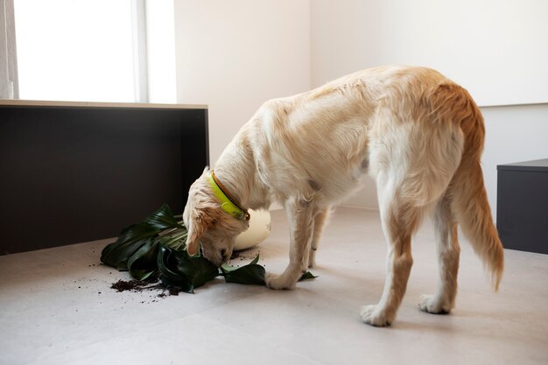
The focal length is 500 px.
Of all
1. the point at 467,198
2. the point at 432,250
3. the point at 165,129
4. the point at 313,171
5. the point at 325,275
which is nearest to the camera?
the point at 467,198

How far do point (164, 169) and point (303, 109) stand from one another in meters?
2.35

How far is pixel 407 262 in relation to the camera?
2043 mm

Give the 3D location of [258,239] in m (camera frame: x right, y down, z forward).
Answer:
(-0.11, 0.41, 3.62)

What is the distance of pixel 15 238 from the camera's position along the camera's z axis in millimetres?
3652

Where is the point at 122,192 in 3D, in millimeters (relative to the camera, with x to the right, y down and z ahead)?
(-1284, 82, 4258)

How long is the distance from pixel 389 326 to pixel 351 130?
34.1 inches

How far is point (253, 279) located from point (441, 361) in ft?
4.07

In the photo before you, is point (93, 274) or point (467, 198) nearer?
point (467, 198)

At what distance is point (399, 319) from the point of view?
86.4 inches

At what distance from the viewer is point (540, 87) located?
13.7 feet

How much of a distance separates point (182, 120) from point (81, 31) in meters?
1.16

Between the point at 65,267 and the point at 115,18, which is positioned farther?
the point at 115,18

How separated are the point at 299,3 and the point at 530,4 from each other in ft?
8.34

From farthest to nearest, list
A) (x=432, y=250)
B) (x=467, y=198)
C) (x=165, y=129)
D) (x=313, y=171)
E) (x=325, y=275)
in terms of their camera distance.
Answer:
(x=165, y=129), (x=432, y=250), (x=325, y=275), (x=313, y=171), (x=467, y=198)

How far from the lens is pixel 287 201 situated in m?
2.58

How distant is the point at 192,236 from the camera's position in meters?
2.59

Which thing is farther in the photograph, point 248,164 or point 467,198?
point 248,164

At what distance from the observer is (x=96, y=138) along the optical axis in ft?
13.4

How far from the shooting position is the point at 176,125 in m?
4.55

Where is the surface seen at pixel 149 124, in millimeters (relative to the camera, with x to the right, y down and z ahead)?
(-1096, -507, 4398)

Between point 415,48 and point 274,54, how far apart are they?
59.3 inches

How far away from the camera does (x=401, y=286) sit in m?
2.07
